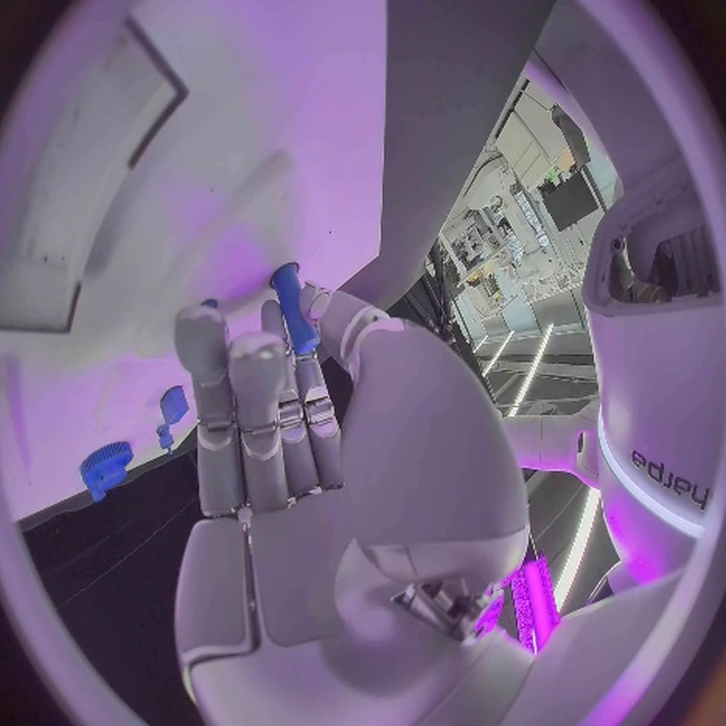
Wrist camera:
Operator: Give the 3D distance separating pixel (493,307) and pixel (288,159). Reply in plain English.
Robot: Taking depth into account, pixel (493,307) and pixel (288,159) are 3548 mm apart.
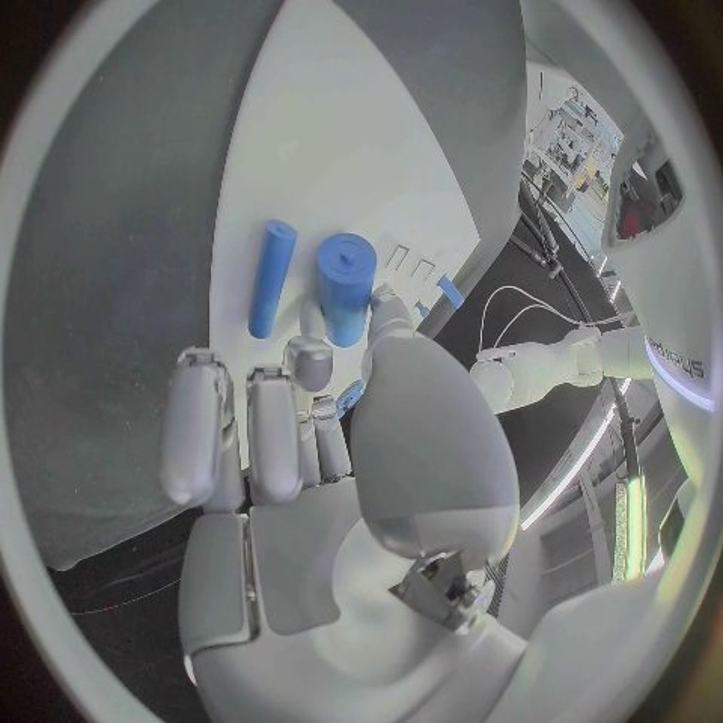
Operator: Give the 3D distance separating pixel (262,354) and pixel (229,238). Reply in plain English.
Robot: Taking depth into account, pixel (262,354) and pixel (229,238) are 77 mm apart.
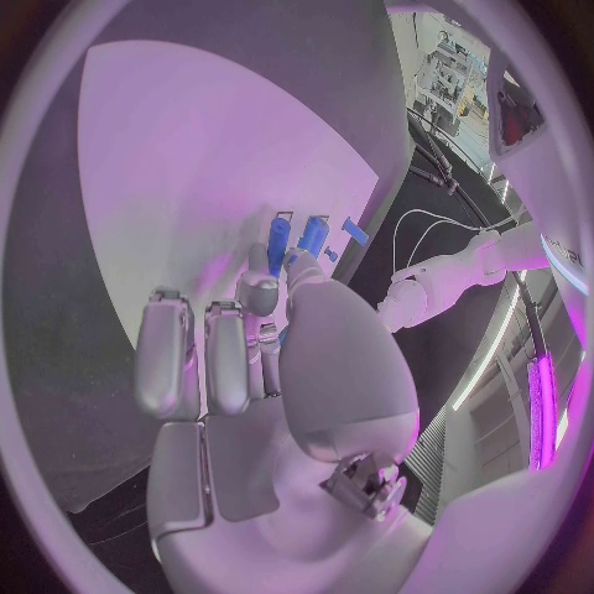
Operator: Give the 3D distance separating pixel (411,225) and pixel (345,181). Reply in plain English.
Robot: Taking depth into account, pixel (411,225) and pixel (345,181) are 601 mm apart.
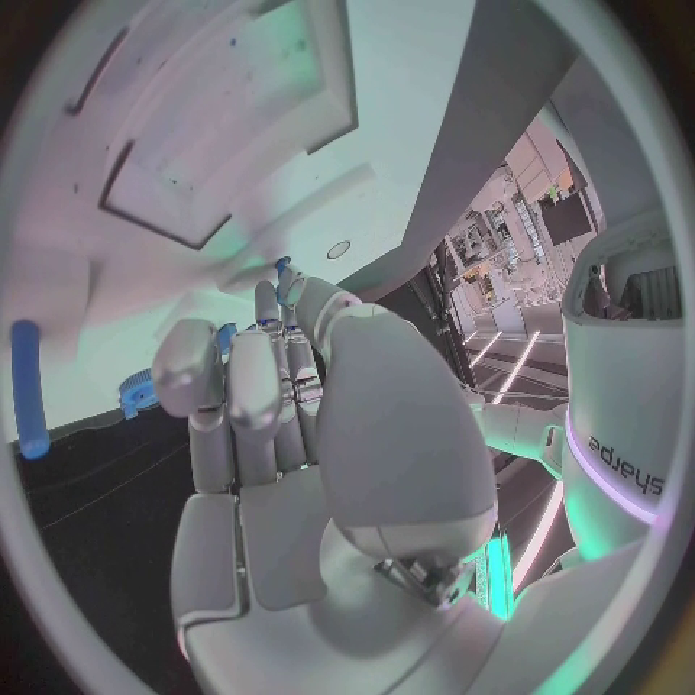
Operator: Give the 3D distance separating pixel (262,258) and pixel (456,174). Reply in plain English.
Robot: Taking depth into account, pixel (262,258) and pixel (456,174) are 187 mm apart.
